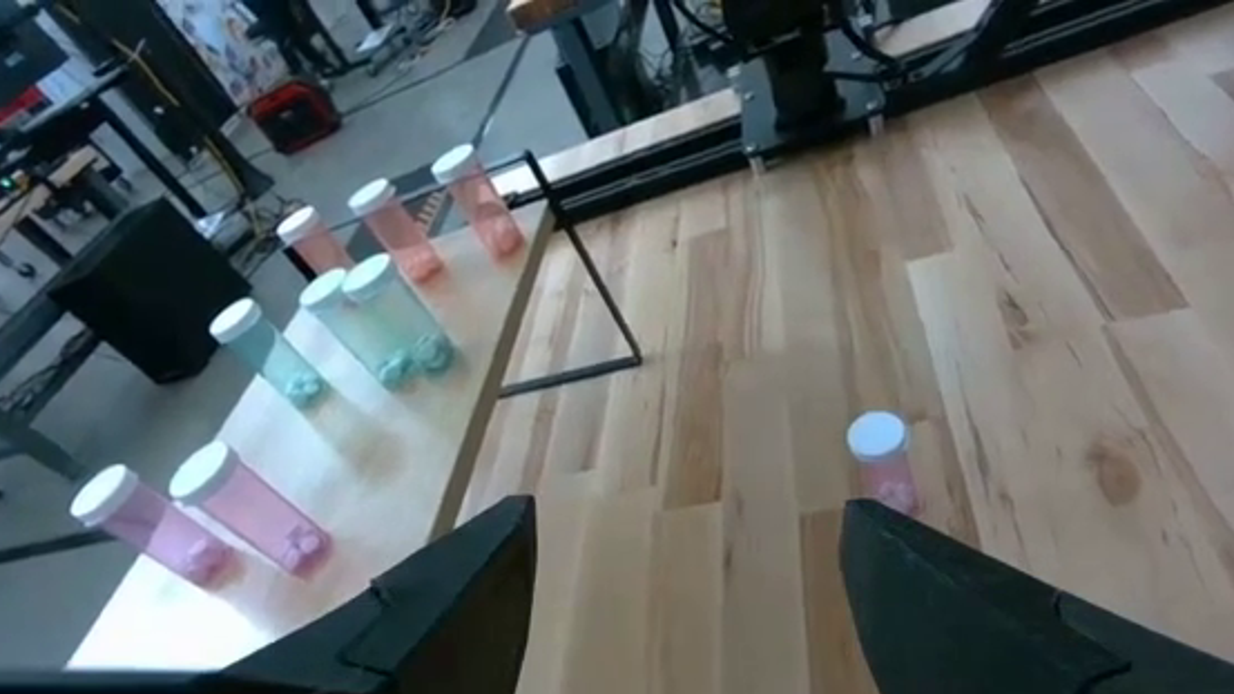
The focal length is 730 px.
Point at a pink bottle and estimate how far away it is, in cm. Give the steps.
Pixel: (119, 505)
Edges: (88, 482), (216, 579)
Size in the image = sqrt((216 - 88)**2 + (579 - 482)**2) = 161 px
Actual size ~ 6.6 cm
Distance = focal length * actual size / size in the image = 730 * 6.6 / 161 = 29.9 cm
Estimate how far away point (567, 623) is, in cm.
41.5
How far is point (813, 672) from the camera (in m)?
0.338
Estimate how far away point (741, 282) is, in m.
0.565
